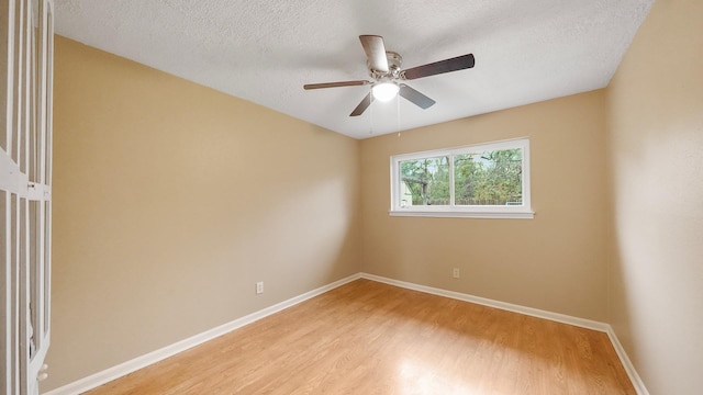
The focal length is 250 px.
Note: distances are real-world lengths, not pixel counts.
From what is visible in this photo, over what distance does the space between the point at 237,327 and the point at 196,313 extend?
0.44 meters

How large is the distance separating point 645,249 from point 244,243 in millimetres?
3070

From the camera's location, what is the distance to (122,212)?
1.83 m

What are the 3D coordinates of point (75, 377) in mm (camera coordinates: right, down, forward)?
(-1763, 1153, 1621)

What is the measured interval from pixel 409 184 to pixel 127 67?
3.24 metres

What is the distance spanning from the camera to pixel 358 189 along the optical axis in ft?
13.4

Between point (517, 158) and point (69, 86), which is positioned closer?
point (69, 86)

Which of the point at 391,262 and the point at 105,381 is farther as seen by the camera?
the point at 391,262

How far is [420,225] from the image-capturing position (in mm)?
3475

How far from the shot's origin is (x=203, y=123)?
2283 mm

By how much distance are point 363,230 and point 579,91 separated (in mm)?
3010

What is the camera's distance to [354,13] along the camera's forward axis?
144 centimetres

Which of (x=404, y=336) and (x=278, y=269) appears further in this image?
(x=278, y=269)

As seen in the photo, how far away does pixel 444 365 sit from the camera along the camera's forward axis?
1.91 metres

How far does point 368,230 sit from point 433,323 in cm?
172

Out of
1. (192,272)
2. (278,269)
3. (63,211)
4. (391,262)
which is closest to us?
(63,211)

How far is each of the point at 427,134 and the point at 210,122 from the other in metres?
2.57

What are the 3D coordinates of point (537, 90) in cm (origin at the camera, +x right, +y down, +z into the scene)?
(174, -100, 238)

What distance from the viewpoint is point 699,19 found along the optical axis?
102 centimetres

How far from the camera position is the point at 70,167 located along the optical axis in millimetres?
1631

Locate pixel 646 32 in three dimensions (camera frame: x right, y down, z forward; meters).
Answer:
(1.69, -0.94, 1.45)

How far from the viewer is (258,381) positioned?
5.75ft

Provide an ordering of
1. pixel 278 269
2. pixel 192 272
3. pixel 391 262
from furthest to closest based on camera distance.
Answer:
pixel 391 262 > pixel 278 269 > pixel 192 272
